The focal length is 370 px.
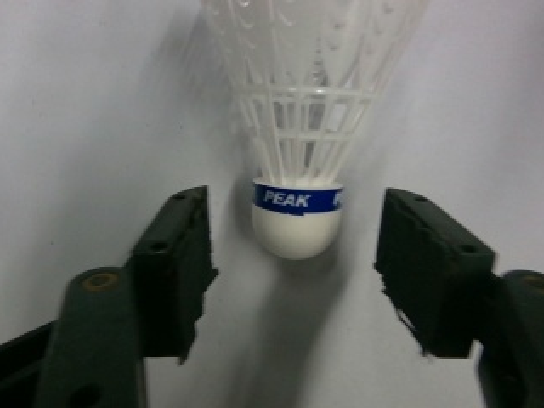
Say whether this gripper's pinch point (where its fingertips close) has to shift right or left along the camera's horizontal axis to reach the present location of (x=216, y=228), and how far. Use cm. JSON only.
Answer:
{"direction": "left", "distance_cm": 2.5}

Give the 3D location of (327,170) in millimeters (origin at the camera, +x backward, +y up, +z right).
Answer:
(-87, 8, 13)

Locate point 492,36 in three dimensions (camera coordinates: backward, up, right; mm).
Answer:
(-130, 59, 77)

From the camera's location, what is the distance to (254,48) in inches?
3.11

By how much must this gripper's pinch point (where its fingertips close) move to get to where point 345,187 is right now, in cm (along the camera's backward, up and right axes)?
(-0.9, 1.2, 1.7)

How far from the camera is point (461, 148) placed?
12.7cm

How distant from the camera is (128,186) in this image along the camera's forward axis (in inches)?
4.52

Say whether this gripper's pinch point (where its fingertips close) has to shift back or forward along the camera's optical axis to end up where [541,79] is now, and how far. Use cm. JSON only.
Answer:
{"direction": "forward", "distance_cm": 1.8}

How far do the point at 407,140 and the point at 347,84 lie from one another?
0.05 metres

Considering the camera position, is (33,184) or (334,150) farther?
(33,184)

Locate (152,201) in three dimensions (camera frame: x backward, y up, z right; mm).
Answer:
(-115, 1, -38)

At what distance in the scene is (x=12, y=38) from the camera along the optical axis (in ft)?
0.37

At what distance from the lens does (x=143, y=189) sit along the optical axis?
115 mm

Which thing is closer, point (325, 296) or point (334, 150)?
point (334, 150)

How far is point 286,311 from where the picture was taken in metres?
0.12

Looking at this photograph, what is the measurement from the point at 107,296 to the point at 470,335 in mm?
68

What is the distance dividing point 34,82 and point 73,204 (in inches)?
1.62

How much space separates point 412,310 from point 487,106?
0.283ft

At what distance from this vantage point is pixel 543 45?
0.432 feet

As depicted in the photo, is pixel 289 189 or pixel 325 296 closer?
pixel 289 189

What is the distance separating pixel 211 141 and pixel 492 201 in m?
0.10

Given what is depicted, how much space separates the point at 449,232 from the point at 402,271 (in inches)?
0.59

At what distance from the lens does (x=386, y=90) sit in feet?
0.41

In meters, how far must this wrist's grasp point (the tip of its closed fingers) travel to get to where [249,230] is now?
0.01

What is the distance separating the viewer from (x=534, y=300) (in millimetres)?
63
